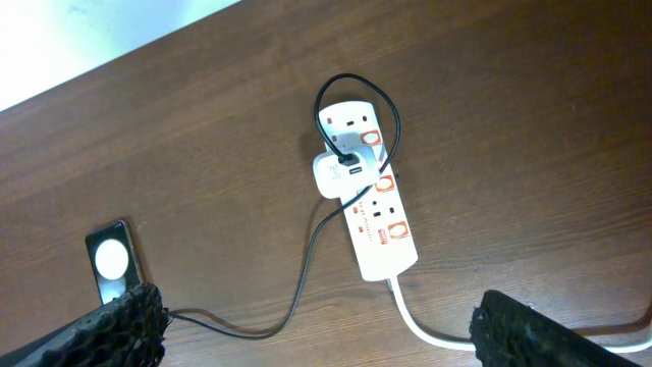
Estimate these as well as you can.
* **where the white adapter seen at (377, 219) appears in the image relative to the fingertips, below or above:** above
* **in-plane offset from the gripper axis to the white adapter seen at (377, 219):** right by 5.9 centimeters; down by 12.0 centimeters
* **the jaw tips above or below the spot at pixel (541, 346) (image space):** above
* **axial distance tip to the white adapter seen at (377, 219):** 24.9 centimeters
